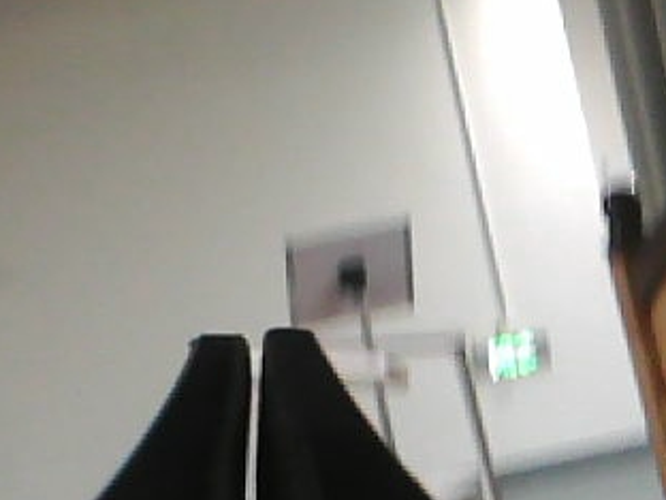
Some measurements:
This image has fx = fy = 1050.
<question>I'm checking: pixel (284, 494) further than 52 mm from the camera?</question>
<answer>Yes</answer>
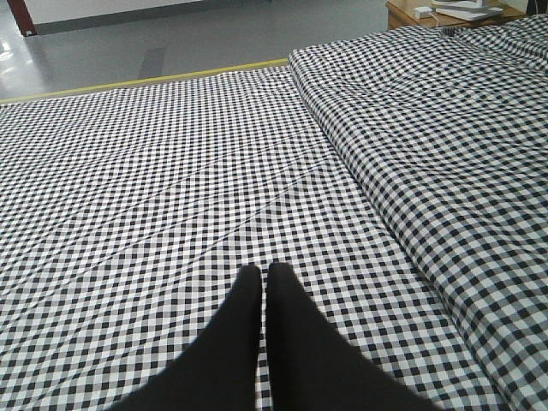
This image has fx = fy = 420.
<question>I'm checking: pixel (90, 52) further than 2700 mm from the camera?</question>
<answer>Yes</answer>
